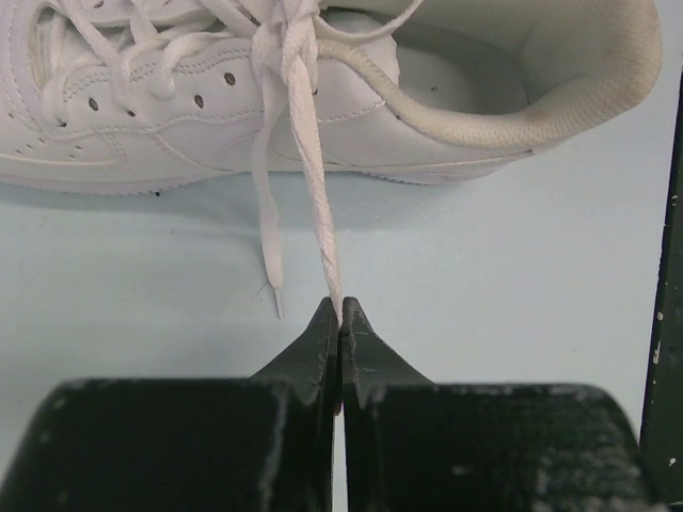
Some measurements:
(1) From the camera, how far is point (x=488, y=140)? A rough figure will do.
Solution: 14 centimetres
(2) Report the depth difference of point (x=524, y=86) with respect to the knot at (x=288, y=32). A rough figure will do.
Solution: 8 centimetres
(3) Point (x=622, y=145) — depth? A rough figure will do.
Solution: 26 centimetres
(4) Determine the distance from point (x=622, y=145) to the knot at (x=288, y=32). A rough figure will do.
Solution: 24 centimetres
